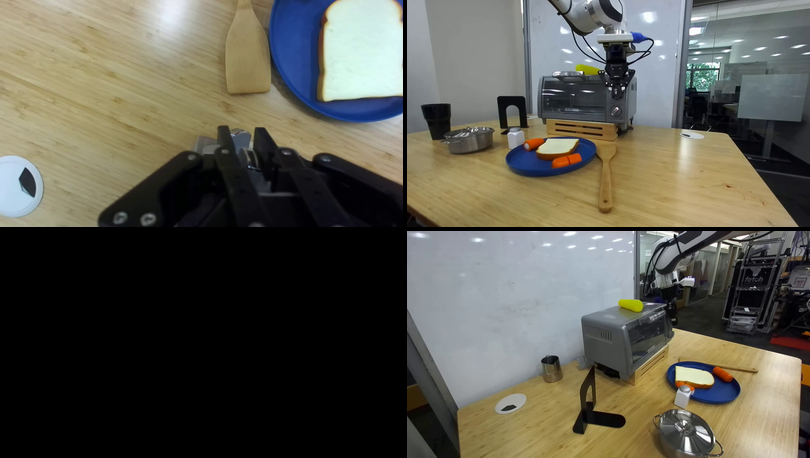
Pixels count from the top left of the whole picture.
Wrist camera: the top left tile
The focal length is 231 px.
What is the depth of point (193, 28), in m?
0.328
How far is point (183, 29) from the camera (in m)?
0.329
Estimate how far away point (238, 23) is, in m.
0.318
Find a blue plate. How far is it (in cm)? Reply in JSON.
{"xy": [293, 63], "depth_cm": 32.6}
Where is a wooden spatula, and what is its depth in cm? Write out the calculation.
Position in the image: (248, 63)
Edges: (225, 48), (268, 45)
Size in the image = sqrt((268 - 225)**2 + (48 - 45)**2) = 43 px
Physical size ~ 5.9 cm
Depth = focal length * physical size / size in the image = 231 * 5.9 / 43 = 31.7 cm
